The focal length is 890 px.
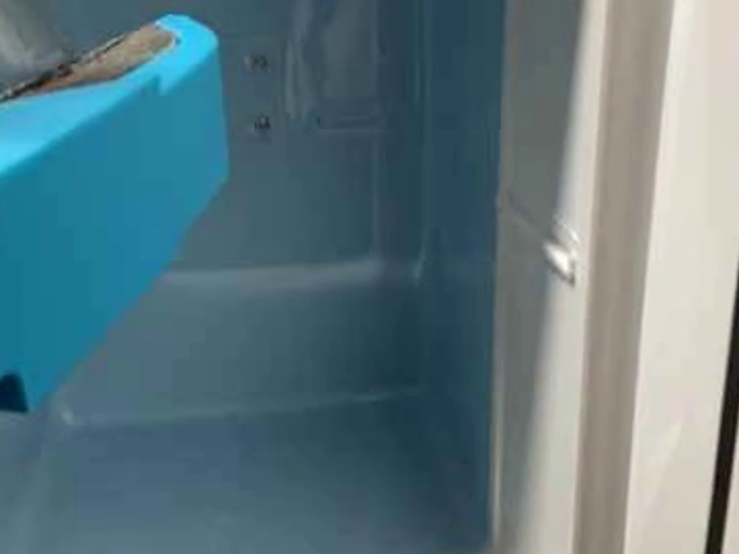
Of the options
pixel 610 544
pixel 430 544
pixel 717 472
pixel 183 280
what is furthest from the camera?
pixel 183 280

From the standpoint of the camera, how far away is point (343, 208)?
1.502ft

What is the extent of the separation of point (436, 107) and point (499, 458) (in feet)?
0.541

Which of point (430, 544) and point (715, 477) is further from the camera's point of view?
point (430, 544)

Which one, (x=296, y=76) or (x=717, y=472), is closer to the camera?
(x=717, y=472)

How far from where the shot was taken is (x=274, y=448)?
44.6 centimetres

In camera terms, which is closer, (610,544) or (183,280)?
(610,544)

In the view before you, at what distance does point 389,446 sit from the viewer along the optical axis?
447 mm

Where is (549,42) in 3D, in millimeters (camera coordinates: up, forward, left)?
(72, 268, -55)

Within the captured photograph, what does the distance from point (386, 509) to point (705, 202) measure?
0.766ft

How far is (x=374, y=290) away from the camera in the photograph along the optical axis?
1.548 feet

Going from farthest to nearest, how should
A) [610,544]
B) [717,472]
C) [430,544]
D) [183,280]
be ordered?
[183,280] → [430,544] → [610,544] → [717,472]

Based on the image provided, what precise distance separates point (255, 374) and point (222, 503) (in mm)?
79

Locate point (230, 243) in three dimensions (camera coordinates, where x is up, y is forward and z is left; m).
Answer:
(0.017, 0.456, 0.071)

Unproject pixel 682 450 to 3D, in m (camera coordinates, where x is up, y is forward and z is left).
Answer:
(-0.047, 0.251, -0.085)

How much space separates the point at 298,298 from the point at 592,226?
0.239m

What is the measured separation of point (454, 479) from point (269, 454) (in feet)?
0.295

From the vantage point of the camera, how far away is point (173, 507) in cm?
41.0

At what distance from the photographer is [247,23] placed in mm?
416

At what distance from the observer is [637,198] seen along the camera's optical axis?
0.800ft

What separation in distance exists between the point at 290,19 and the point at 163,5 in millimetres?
59

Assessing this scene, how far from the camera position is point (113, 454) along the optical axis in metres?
0.444

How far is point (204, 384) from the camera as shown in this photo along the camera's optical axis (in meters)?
0.470
